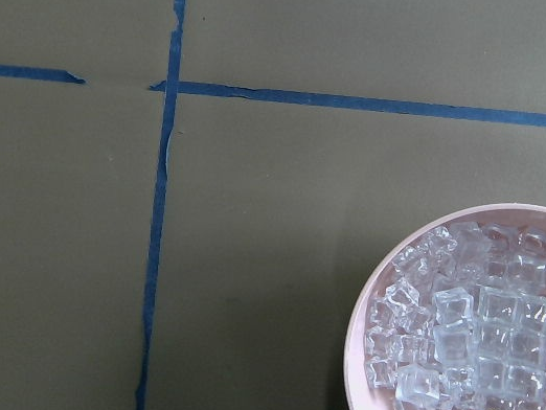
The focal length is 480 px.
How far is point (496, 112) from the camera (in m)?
0.388
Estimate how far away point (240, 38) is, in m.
0.398
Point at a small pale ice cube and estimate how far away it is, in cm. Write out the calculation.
Location: (381, 370)
Edge pixels: (365, 373), (395, 373)
Size in the image = 395 − 365 = 30 px
Actual size ≈ 2.2 cm
Depth = focal length × actual size / size in the image = 480 × 2.2 / 30 = 35.2 cm
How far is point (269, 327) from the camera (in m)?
0.401
